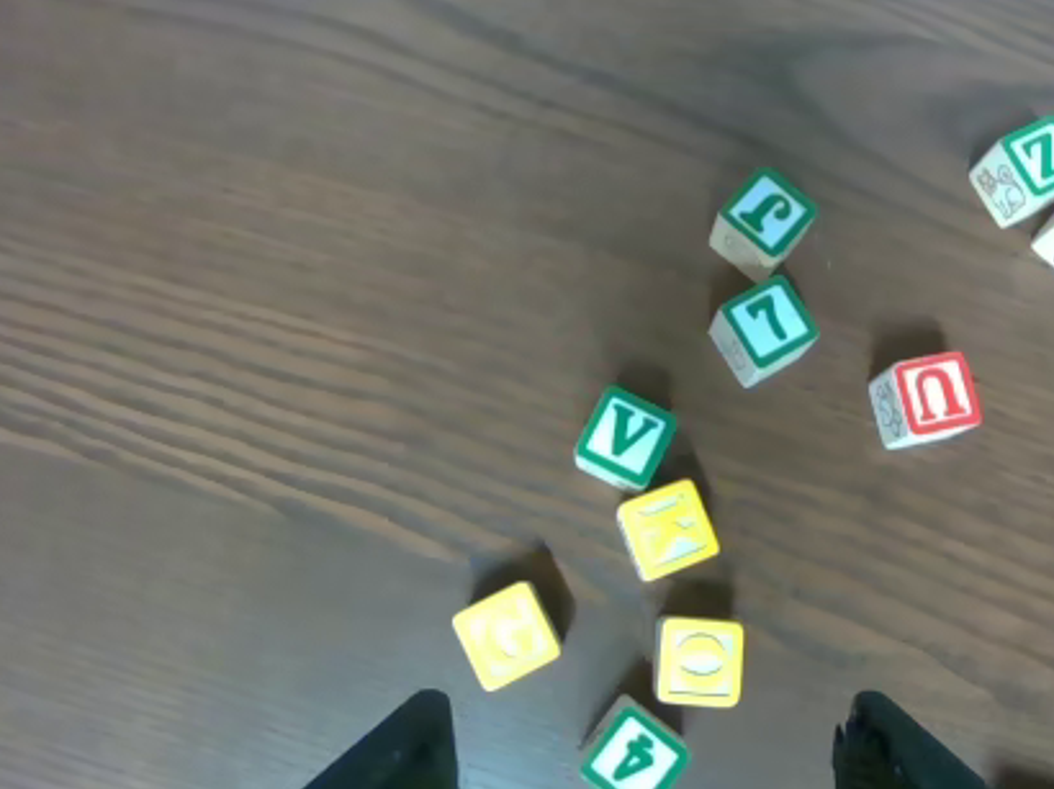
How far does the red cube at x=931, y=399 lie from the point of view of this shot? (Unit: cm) 32.5 cm.
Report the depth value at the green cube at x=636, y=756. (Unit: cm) 29.5 cm.
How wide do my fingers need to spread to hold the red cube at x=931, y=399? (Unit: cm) 4.2 cm.
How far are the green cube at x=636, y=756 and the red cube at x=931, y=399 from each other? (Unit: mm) 174 mm.
